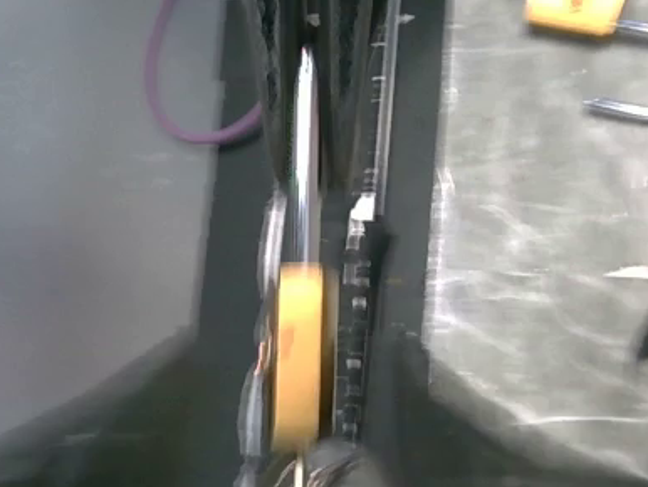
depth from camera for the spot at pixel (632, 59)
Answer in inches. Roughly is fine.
around 16in
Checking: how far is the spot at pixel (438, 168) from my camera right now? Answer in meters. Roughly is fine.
around 0.42m
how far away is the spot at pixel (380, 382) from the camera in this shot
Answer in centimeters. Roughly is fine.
around 40cm
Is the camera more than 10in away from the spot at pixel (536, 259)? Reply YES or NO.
YES
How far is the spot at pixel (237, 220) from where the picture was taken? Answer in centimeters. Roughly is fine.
around 45cm
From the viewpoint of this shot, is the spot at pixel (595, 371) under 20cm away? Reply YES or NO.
NO
